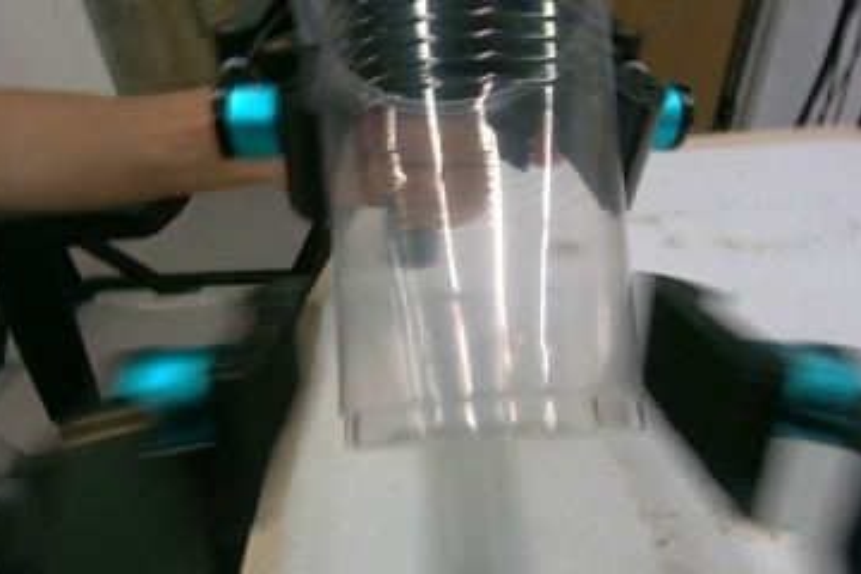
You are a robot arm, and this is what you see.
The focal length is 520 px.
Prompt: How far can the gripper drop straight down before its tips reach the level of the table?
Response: 11.9 centimetres

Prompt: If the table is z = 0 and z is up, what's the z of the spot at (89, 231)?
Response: 2.9 centimetres

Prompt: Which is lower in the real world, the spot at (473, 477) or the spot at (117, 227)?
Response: The spot at (473, 477)

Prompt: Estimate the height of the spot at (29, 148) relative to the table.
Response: 10.5 centimetres

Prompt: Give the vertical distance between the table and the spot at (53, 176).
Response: 8.6 centimetres

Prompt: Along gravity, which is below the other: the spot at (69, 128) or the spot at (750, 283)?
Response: The spot at (750, 283)

